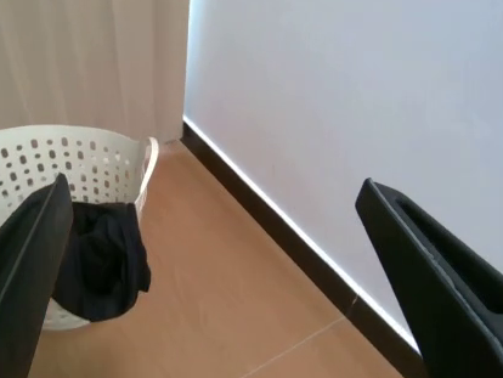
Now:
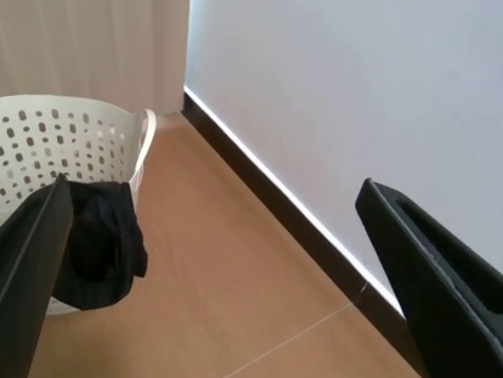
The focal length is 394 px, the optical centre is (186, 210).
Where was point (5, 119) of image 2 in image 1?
[18, 147]
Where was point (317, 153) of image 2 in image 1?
[307, 176]
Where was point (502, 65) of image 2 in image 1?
[459, 95]
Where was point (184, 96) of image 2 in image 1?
[183, 125]
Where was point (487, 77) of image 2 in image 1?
[449, 106]
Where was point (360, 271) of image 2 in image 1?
[351, 285]
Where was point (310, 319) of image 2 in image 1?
[305, 331]
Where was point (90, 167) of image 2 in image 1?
[96, 190]
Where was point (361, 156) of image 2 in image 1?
[346, 177]
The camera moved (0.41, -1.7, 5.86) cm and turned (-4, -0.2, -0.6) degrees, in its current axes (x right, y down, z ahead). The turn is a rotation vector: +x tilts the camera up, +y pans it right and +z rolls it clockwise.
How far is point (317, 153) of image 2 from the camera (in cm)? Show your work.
Same point in image 1: (307, 176)
Lens distortion: small
With the camera's turn undone = (307, 176) rotated by (4, 0.2, 0.6) degrees = (310, 149)
Disparity in x = 310 − 317 = -7 px, too small to triangulate
Depth ≈ 75.9 cm
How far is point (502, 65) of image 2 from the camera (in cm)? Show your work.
Same point in image 1: (459, 95)
Lens distortion: small
With the camera's turn undone = (459, 95) rotated by (4, 0.2, 0.6) degrees = (469, 67)
Disparity in x = 469 − 502 = -33 px
Pixels from centre = 469 − 186 = 283 px
Depth = (focal length × move right − pixels from centre × move ahead) ÷ disparity = (394 × 0.41 − 283 × 5.86) ÷ (-33) = (161.54 − 1658.38) ÷ (-33) = -1496.84 ÷ (-33) = 45.4 cm
